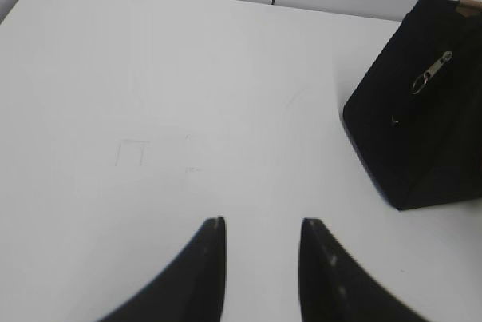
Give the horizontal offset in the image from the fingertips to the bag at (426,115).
I'd say 152 mm to the right.
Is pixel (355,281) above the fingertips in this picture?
No.
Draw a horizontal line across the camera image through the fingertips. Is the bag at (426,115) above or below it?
In the camera image, the bag at (426,115) is above the fingertips.
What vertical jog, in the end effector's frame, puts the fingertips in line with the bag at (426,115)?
Move the gripper 31 mm down.
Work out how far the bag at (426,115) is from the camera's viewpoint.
Its depth is about 362 mm.
